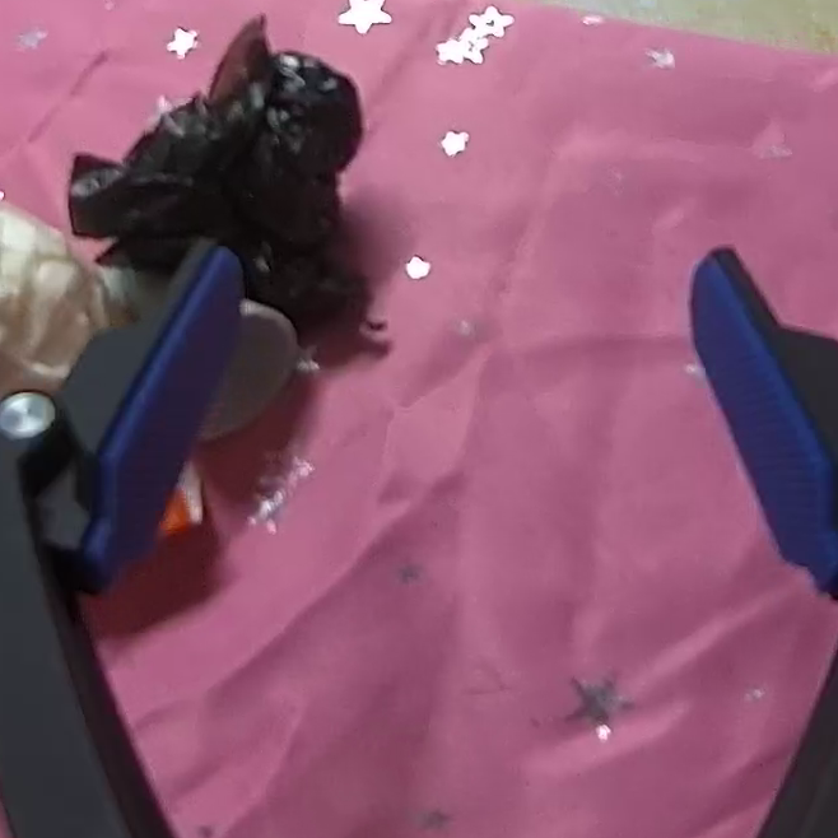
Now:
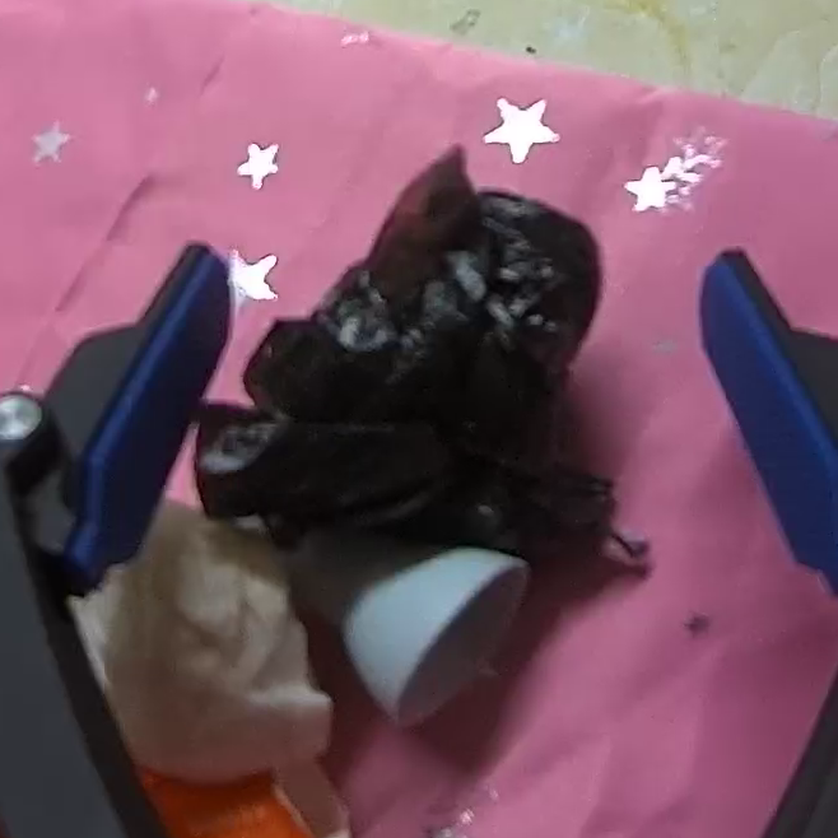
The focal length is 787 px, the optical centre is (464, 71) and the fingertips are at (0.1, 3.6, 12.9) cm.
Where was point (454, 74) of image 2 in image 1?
out of view
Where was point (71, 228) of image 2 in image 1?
[40, 91]
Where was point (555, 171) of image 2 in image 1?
[388, 40]
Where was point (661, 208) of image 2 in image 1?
[458, 61]
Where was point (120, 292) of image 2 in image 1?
[76, 129]
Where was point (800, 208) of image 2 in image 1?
[565, 64]
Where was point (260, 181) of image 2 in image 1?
[183, 53]
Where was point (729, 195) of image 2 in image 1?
[511, 55]
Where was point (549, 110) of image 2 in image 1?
[386, 1]
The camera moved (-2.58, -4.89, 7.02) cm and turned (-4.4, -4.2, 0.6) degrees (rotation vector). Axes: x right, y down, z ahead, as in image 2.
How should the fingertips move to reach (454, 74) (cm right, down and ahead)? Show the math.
Match in image 1: out of view, so can't triangulate
Depth ≈ 18.4 cm
Right of the camera = (x − centre x) × depth ÷ focal length = (454 − 464) × 18.4 ÷ 787 = -0.2 cm
Down from the camera = (y − centre y) × depth ÷ focal length = (74 − 71) × 18.4 ÷ 787 = 0.1 cm
From the fingertips = (right, down, depth) − fingertips = (-0.2, 0.1, 18.4) − (0.1, 3.6, 12.9) = (-0.3, -3.5, 5.5) cm
Between the fingers? no
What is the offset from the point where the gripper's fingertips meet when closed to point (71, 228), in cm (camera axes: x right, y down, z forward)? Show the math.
Match in image 1: (40, 91)
Lens distortion: too large to triangulate
Depth ≈ 17.3 cm
Right of the camera ≈ -9.6 cm
Down from the camera ≈ 3.9 cm
From the fingertips = (right, down, depth) − fingertips = (-9.6, 3.9, 17.3) − (0.1, 3.6, 12.9) = (-9.7, 0.3, 4.4) cm
Between the fingers? no
